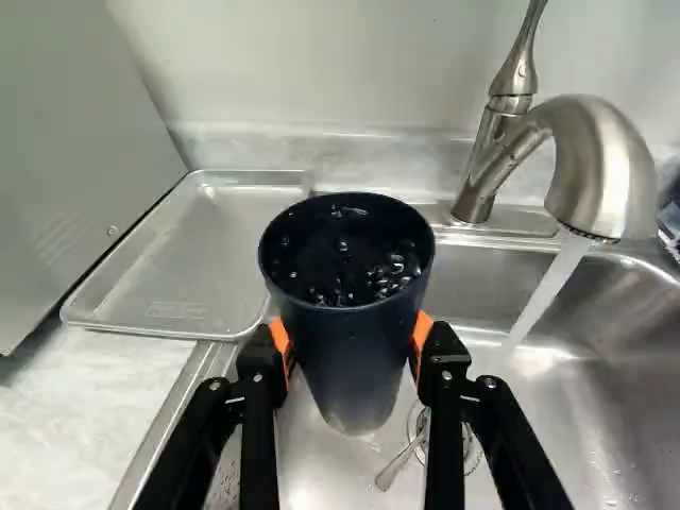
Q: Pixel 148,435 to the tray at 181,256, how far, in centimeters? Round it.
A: 22
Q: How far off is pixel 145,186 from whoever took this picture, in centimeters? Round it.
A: 37
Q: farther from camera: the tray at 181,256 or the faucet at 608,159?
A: tray
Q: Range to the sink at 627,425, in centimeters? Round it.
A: 35
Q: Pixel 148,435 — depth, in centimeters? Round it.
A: 22
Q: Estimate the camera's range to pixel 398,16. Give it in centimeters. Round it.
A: 31
